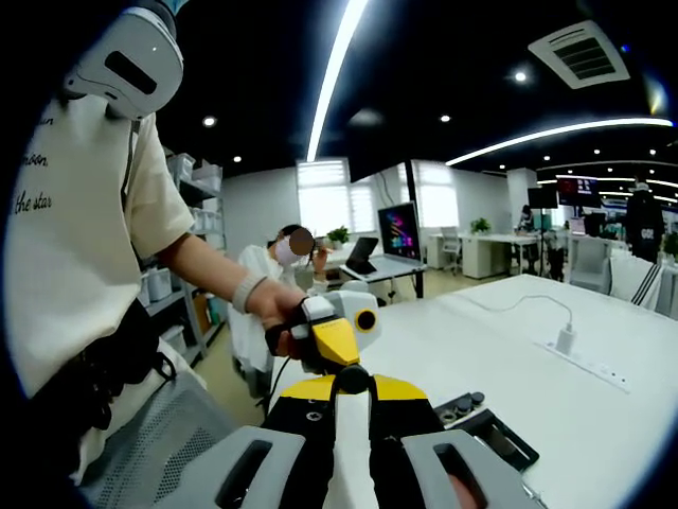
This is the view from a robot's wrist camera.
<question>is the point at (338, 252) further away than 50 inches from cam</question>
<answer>yes</answer>
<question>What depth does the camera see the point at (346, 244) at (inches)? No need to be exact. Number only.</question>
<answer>154</answer>
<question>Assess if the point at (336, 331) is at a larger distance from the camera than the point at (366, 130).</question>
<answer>no</answer>
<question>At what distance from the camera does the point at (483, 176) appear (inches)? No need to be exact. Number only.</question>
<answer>194</answer>
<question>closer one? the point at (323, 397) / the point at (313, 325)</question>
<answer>point at (323, 397)</answer>
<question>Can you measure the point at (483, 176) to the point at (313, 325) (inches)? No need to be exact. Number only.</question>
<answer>258</answer>
